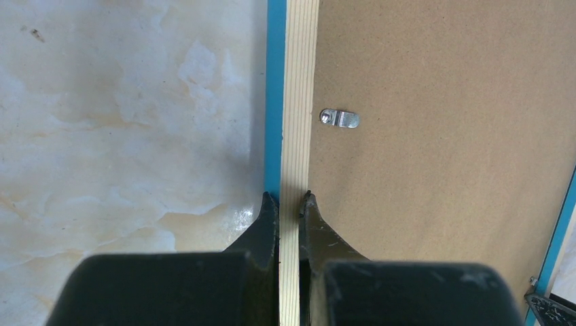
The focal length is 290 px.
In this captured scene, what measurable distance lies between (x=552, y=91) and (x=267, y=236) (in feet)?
0.93

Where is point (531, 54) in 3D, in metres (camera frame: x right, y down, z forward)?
(0.176, -0.080, 0.214)

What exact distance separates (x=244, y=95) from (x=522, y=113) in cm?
22.7

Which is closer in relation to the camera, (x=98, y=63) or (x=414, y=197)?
(x=98, y=63)

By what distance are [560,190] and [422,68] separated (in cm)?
25.8

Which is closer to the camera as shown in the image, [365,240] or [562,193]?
[365,240]

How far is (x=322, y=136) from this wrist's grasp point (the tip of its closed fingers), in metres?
0.04

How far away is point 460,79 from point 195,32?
16.4cm

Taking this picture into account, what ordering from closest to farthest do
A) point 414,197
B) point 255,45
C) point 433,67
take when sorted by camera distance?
point 255,45 → point 433,67 → point 414,197

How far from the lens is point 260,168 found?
0.490 ft

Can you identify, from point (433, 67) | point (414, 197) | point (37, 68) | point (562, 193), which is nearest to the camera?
point (37, 68)

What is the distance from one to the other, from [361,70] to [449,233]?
15.9 centimetres

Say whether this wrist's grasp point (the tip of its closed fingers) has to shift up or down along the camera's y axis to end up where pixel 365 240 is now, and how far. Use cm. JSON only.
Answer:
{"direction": "down", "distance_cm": 3.1}

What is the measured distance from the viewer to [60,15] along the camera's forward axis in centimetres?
10.0

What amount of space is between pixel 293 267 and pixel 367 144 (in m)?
0.08

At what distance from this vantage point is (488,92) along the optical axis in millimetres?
205

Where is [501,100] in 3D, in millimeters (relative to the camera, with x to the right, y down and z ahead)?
(154, -46, 214)

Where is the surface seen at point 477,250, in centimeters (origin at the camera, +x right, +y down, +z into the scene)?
(16.8, 8.0, 26.4)

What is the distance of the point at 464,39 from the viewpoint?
0.590 ft

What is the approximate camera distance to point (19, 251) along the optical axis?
11.4cm

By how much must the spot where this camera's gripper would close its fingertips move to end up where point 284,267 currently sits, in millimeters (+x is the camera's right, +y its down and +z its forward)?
(-4, 35, 3)

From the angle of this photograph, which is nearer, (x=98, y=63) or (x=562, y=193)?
(x=98, y=63)

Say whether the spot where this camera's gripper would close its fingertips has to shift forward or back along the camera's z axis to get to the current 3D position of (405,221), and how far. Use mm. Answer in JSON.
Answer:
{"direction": "forward", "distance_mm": 55}

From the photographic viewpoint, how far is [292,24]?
0.13m

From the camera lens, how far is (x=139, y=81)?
11.6 cm

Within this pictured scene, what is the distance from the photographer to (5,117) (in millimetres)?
101

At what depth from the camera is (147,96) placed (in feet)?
0.39
